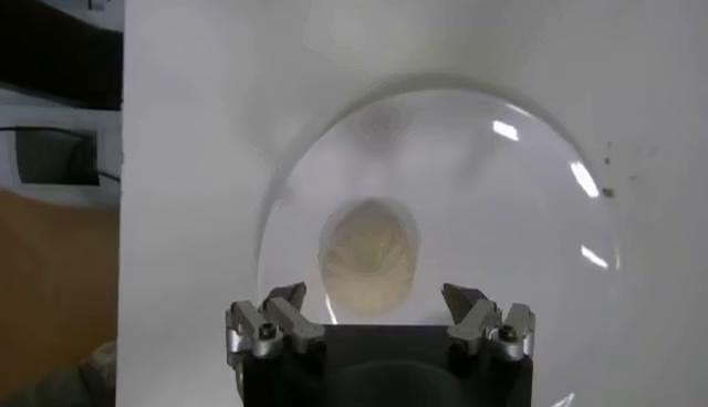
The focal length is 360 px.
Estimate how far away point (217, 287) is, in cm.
31.7
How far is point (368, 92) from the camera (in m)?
0.327
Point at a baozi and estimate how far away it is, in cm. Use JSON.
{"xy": [367, 259], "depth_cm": 27.9}
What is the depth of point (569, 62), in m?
0.339
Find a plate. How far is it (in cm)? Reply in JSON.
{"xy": [531, 211], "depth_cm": 33.2}
